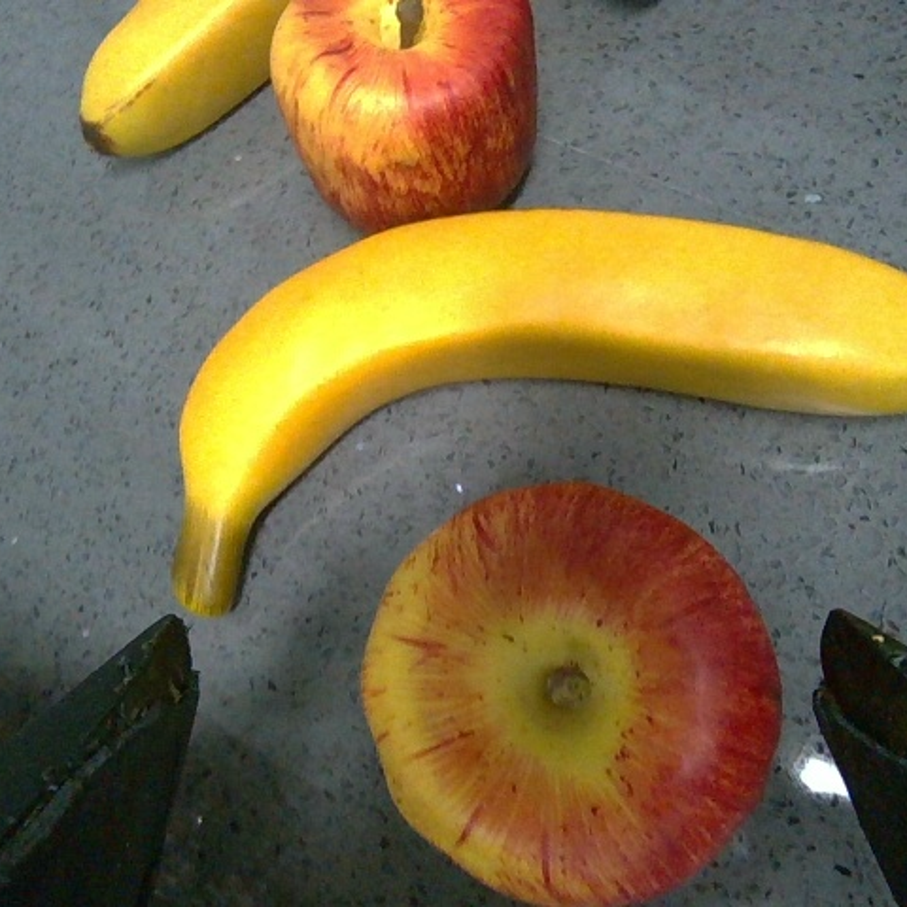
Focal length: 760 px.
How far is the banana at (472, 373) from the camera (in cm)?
17.4
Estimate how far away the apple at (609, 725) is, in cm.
11.3
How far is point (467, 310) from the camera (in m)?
0.173
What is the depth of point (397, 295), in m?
0.178
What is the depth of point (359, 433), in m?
0.208
